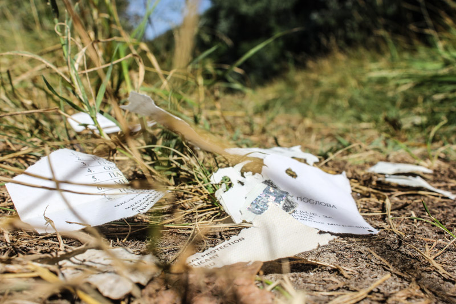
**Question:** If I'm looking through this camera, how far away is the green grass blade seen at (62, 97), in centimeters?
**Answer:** Approx. 16 centimeters

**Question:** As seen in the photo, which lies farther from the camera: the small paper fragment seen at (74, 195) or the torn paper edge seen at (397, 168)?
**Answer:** The torn paper edge

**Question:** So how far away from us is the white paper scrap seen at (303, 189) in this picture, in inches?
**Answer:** Approx. 6 inches

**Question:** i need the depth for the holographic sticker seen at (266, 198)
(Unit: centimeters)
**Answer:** Approx. 14 centimeters

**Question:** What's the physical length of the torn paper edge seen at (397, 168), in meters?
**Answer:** Approx. 0.04 meters

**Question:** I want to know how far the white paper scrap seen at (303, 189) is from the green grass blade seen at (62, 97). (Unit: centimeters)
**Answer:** Approx. 12 centimeters

